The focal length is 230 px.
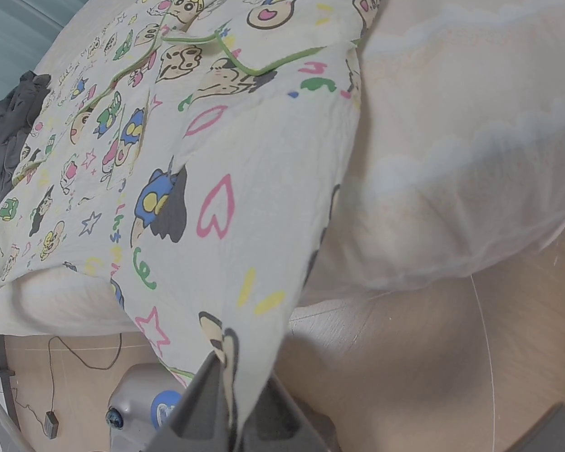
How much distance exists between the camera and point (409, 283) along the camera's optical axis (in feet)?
0.448

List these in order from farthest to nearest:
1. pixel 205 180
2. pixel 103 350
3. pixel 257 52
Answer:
pixel 103 350, pixel 257 52, pixel 205 180

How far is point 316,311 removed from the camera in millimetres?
502

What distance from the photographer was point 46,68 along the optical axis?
49.7 cm

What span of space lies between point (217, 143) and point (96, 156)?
16.8 cm

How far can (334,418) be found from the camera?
42.0 cm

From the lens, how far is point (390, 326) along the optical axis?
0.448m

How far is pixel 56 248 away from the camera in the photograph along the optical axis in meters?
0.142

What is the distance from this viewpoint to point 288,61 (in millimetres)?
98

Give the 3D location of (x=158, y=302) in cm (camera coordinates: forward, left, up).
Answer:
(9.4, 5.5, -3.5)

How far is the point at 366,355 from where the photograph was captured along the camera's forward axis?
0.445 metres

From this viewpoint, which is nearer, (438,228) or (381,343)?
(438,228)

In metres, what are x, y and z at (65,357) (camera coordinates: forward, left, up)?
(0.733, 1.018, -0.666)

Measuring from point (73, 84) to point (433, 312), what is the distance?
0.798m

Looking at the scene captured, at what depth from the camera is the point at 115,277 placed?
111mm

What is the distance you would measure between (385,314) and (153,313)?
473mm

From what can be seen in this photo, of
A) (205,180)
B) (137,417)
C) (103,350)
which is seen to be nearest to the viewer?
(205,180)

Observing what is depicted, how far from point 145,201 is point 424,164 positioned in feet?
0.466

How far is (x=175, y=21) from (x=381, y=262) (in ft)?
0.820

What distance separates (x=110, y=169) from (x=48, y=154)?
8.70 inches

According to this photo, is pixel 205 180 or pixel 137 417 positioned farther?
pixel 137 417

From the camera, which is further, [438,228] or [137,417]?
[137,417]

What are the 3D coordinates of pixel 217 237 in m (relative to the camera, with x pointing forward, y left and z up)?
(0.076, 0.021, -0.004)
